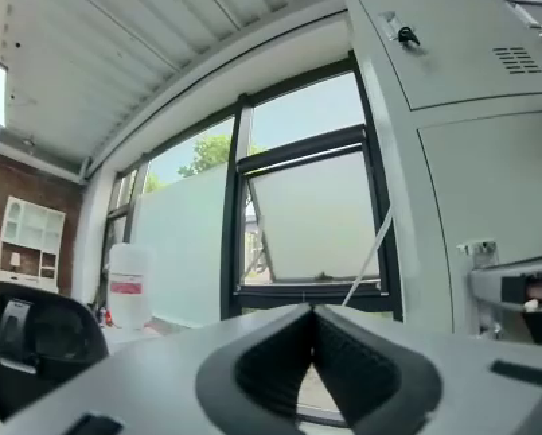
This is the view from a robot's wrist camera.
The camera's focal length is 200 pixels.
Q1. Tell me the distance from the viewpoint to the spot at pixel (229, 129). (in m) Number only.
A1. 1.68

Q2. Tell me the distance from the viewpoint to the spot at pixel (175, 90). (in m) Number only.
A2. 1.63

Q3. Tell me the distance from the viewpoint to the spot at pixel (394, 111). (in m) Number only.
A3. 0.21

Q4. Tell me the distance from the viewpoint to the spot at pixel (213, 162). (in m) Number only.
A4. 1.70

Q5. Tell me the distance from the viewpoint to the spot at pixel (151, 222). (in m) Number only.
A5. 2.05

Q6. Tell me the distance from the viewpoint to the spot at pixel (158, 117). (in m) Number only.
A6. 1.84

